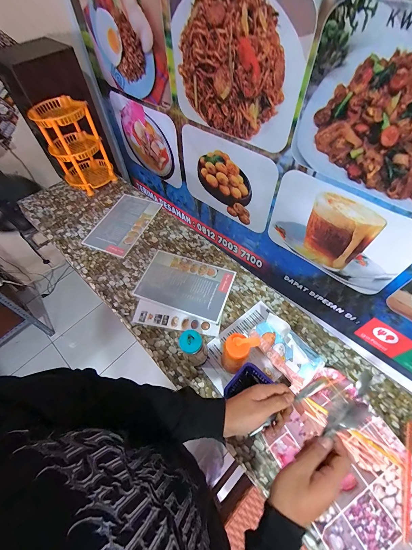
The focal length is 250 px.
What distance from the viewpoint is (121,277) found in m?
0.928

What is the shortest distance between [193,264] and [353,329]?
38.57 inches

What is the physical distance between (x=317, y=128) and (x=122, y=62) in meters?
1.050

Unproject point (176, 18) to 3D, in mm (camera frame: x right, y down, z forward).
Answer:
(-108, -936, 898)

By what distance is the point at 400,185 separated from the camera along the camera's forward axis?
2.454 feet

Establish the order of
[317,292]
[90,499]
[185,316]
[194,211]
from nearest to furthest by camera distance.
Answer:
1. [90,499]
2. [185,316]
3. [317,292]
4. [194,211]

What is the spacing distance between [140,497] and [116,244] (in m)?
0.898

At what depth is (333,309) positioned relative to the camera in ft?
4.355

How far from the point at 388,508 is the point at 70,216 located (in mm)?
1423

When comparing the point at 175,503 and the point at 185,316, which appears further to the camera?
the point at 185,316

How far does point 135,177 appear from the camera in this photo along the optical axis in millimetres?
1915

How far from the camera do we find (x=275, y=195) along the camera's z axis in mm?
1090

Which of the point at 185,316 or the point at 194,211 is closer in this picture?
the point at 185,316

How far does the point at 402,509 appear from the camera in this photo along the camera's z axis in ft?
1.810

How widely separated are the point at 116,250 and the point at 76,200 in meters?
0.444

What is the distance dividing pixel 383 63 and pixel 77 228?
1.157 m

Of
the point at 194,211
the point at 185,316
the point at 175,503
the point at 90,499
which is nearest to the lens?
the point at 90,499

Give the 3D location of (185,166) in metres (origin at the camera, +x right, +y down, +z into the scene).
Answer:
(-0.119, -0.628, 1.426)

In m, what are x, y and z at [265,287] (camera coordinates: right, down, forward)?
(0.211, 0.044, 0.875)

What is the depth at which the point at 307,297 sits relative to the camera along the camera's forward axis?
4.649ft

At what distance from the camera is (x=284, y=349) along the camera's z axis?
67.9 centimetres

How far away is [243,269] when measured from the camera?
3.029 ft
